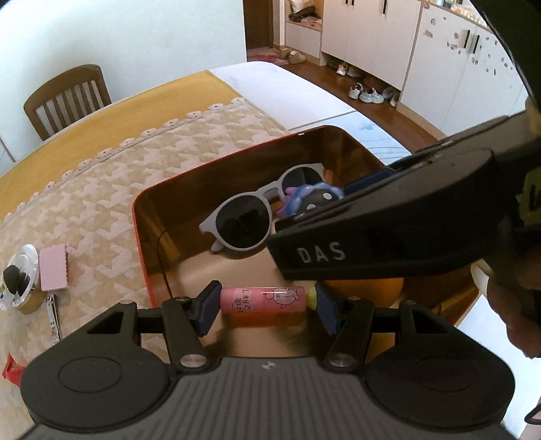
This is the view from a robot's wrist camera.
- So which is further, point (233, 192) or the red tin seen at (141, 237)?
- Point (233, 192).
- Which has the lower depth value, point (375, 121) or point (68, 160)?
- Pretty sure it's point (68, 160).
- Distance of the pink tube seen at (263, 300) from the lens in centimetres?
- Depth: 14.4 cm.
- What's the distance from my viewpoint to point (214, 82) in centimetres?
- Maybe 39.1 cm.
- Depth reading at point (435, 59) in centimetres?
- Close to 113.0 cm.
